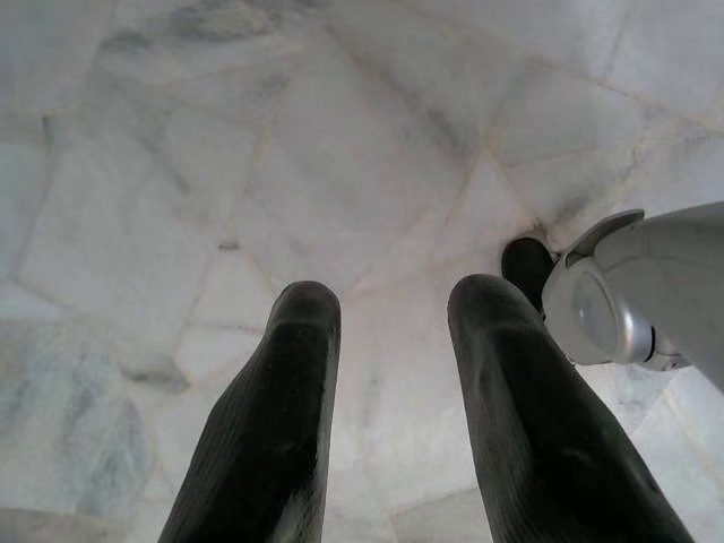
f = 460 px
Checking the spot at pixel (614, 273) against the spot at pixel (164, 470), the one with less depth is the spot at pixel (614, 273).
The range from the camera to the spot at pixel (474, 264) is 25 inches.
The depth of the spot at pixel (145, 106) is 28 inches.
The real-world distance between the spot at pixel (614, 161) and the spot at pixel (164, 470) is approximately 32 inches.
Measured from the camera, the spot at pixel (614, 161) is 24 inches away.
